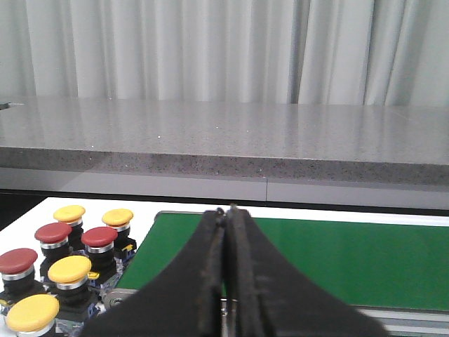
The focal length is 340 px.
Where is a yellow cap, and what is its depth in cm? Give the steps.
Position in the image: (69, 269)
Endpoints: (48, 269), (89, 269)
Span in the image = 89 - 48 = 41 px
Physical span ≈ 3.8 cm
Distance = focal length * physical span / span in the image = 340 * 3.8 / 41 = 31.5 cm
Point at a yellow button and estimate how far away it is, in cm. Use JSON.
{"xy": [71, 213], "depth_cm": 44.3}
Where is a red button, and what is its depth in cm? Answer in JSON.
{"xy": [16, 261], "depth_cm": 34.5}
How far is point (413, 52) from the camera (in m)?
1.06
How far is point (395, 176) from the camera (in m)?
0.59
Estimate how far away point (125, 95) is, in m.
1.11
